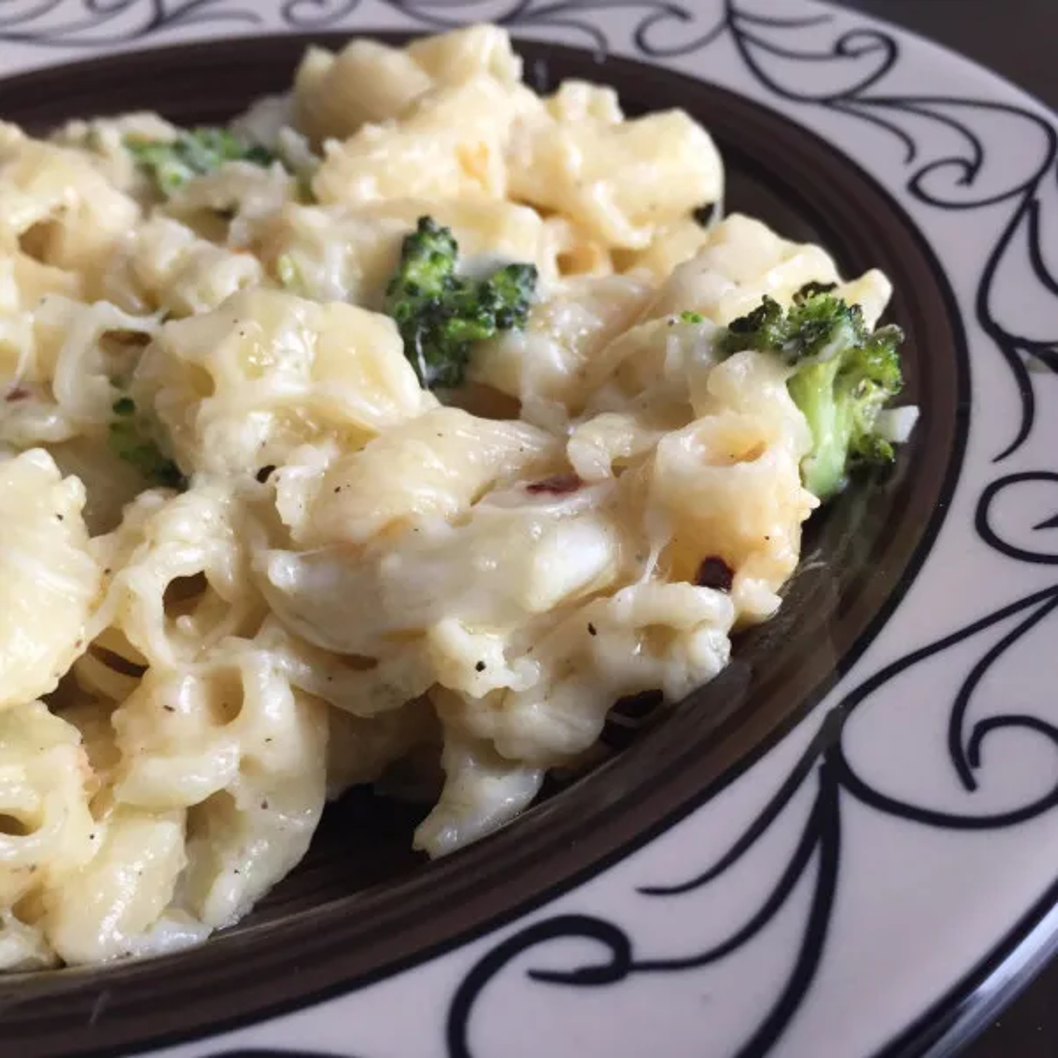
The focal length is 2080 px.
> At what distance from the camera does the green broccoli seen at (829, 378) appear?
12.2 inches.
> So how far is the green broccoli seen at (829, 378) from pixel (131, 561)?
4.2 inches.
> What distance is pixel (425, 619) from the camera at?
11.4 inches.
> Please report the distance between the lens and pixel (905, 413).
12.6 inches.
> How far away does pixel (131, 561) sit from the point where this was shot?
11.6 inches.
> i need the depth for pixel (773, 591)
11.8 inches.
